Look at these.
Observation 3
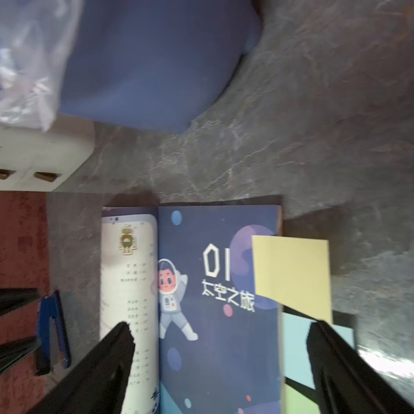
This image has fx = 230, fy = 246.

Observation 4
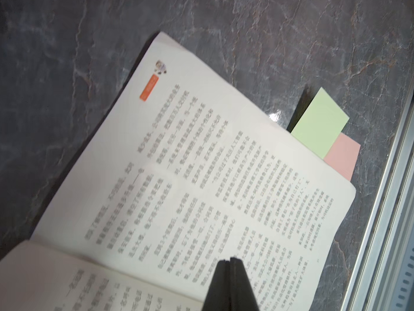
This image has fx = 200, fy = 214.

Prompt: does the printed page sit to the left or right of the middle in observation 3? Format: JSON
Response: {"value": "left"}

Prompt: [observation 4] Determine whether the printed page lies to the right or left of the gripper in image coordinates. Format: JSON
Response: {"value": "left"}

